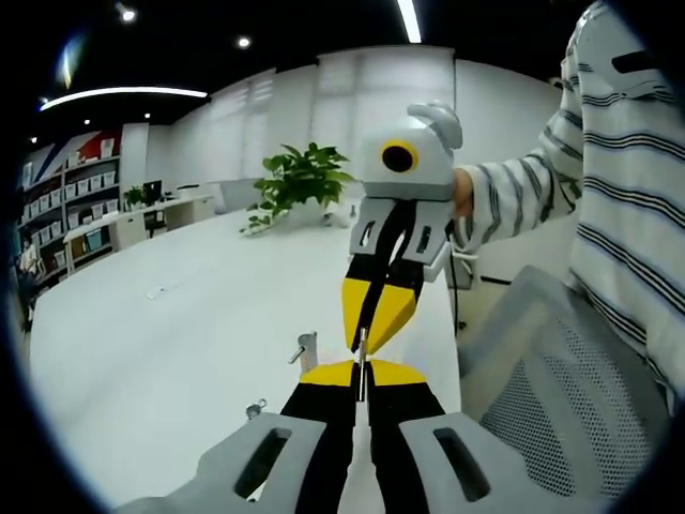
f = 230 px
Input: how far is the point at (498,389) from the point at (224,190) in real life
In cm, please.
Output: 160.0 centimeters
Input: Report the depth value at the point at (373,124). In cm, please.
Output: 223.6 centimeters
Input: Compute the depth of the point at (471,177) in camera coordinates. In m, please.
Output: 0.210 meters
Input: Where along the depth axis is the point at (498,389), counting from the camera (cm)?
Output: 22.3 centimeters
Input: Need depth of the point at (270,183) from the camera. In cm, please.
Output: 83.4 centimeters
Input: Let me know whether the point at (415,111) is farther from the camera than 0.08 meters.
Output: yes
